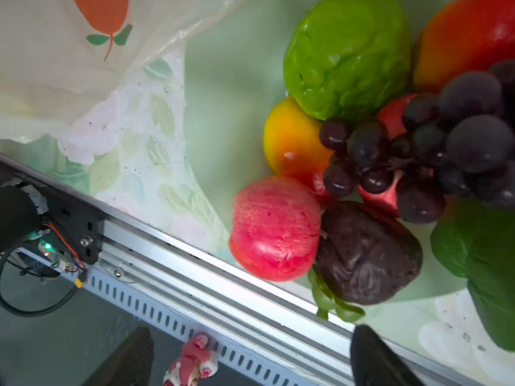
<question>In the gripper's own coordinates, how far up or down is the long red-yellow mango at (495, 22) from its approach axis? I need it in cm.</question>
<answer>up by 9.2</answer>
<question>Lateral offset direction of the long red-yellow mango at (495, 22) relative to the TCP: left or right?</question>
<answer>right</answer>
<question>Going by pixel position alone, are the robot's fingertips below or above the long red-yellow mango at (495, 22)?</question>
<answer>below</answer>
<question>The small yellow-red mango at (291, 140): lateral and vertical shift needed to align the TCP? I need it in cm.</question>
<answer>right by 2.8, up by 3.0</answer>
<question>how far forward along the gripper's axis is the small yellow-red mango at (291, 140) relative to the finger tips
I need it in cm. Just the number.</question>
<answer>11.3</answer>
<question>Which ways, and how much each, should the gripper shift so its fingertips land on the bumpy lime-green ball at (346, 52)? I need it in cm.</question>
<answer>right by 4.9, up by 8.1, forward by 8.7</answer>
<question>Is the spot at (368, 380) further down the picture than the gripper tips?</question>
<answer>yes</answer>
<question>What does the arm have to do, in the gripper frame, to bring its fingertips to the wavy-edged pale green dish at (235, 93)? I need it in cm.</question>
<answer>left by 0.8, up by 5.4, forward by 13.3</answer>
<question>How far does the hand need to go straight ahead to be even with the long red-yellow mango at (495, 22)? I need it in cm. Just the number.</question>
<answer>6.8</answer>
